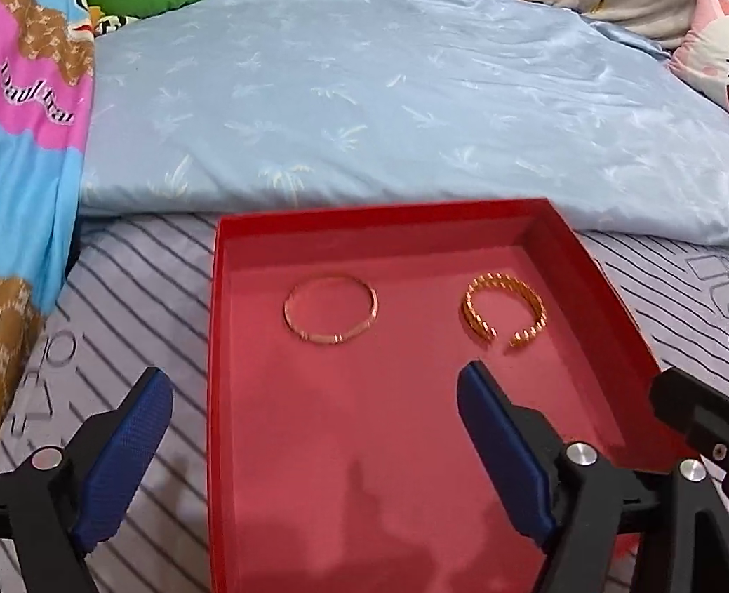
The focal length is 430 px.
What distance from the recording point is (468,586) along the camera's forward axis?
174 millimetres

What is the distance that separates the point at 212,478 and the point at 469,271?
0.737 ft

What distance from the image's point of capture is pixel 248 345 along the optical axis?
254mm

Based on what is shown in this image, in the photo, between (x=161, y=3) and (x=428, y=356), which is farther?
(x=161, y=3)

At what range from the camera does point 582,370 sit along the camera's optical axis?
261 millimetres

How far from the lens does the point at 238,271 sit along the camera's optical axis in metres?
0.29

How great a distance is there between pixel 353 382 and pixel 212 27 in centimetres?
59.3

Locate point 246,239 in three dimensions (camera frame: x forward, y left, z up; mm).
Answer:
(271, 76, 36)

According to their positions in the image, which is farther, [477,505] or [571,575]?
[477,505]

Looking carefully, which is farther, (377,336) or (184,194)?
(184,194)

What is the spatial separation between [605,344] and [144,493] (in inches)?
11.16

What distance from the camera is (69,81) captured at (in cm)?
34.5

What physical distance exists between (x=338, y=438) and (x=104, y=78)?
18.84 inches

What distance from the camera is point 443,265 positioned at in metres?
0.31

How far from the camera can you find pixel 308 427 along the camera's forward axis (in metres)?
0.23

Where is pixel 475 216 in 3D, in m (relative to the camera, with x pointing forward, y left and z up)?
(0.298, -0.080, 0.055)

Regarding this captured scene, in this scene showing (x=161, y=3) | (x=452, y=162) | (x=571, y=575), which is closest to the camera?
(x=571, y=575)

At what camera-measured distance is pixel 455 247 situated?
1.039 feet

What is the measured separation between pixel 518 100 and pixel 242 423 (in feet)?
1.47

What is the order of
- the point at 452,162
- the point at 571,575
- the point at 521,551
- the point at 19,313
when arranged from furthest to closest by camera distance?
the point at 452,162, the point at 19,313, the point at 521,551, the point at 571,575

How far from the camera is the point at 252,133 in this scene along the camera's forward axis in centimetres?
33.8

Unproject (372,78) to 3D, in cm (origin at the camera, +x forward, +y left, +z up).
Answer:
(43.7, -1.4, 24.0)

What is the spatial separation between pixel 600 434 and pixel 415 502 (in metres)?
0.12
